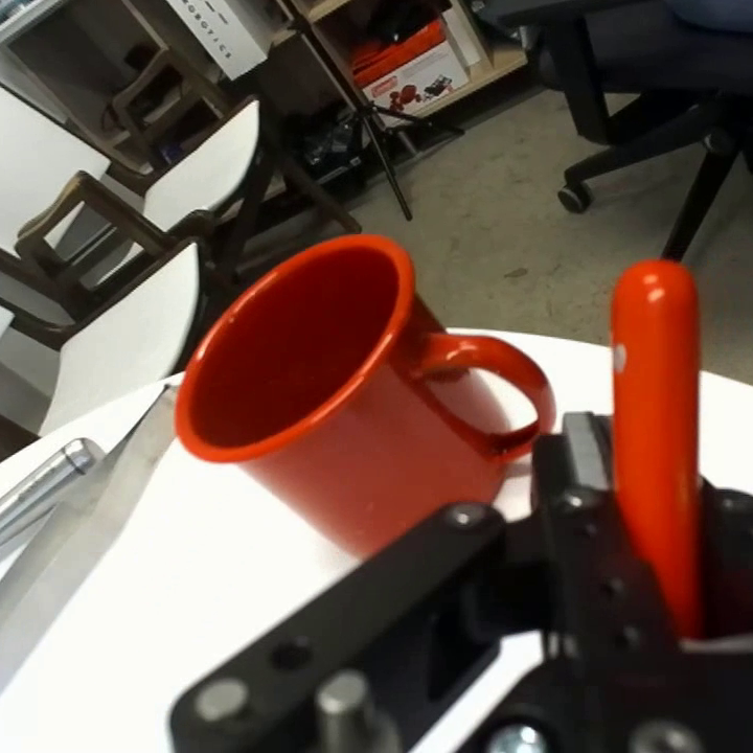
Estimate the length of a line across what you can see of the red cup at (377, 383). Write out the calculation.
True span ≈ 7.0 cm
Endpoints: (280, 498), (433, 319)
Apparent span = √((433 − 280)² + (498 − 319)²) = 235 px
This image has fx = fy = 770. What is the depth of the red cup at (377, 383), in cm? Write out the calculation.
Distance = focal length × true span ÷ apparent span = 770 × 7.0 ÷ 235 = 22.9 cm
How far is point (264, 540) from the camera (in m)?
0.313
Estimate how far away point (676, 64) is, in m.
1.066
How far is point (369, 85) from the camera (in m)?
2.255
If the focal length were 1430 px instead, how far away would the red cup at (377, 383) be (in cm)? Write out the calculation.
Distance = focal length × true span ÷ apparent span = 1430 × 7.0 ÷ 235 = 42.6 cm
